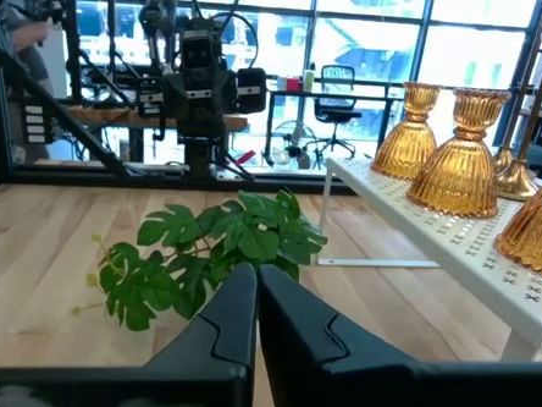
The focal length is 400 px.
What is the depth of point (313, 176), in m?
0.839
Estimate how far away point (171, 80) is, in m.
0.538
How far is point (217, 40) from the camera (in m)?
0.564
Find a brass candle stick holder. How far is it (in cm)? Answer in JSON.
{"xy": [452, 188], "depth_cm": 30.0}
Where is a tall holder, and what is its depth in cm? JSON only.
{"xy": [516, 188], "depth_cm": 35.2}
